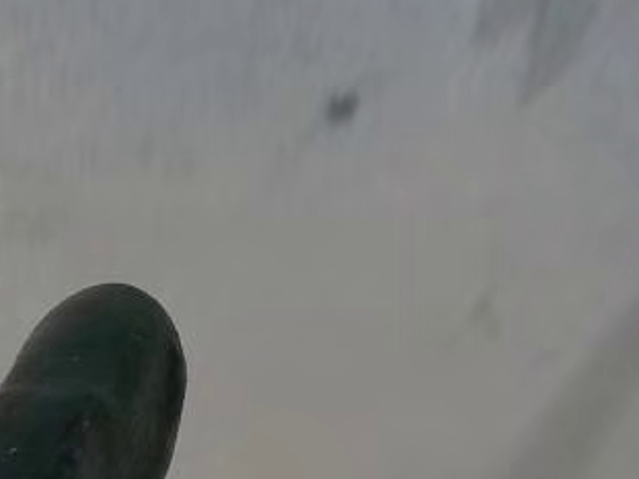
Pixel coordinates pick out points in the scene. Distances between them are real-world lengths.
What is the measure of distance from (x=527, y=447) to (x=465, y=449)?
2.2 cm

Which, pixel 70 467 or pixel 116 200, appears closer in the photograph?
pixel 70 467

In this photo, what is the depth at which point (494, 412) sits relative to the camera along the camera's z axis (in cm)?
28.5

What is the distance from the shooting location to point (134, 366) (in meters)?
0.09

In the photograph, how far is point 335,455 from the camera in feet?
0.96

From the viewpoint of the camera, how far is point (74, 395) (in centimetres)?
7.4

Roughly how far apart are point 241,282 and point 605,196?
11.4 centimetres

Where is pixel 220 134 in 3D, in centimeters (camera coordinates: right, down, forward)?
(-2.7, -2.9, 24.1)

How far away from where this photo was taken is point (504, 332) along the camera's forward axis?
0.889 ft

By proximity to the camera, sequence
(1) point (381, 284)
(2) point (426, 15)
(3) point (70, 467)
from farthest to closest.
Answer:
(1) point (381, 284), (2) point (426, 15), (3) point (70, 467)

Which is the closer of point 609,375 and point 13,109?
point 13,109

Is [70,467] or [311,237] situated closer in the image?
[70,467]

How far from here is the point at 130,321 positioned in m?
0.09

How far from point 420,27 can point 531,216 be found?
0.07 metres

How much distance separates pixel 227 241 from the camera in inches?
10.06

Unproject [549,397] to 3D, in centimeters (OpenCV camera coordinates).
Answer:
(8.0, 5.5, 28.3)

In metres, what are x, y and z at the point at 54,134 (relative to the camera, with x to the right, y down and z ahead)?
(-0.073, -0.028, 0.241)

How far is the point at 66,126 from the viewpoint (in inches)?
9.44

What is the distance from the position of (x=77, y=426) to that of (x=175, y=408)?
3.0 cm

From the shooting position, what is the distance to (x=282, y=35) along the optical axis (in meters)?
0.23

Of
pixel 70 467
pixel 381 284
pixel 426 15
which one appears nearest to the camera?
pixel 70 467

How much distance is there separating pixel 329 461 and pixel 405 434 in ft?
0.10
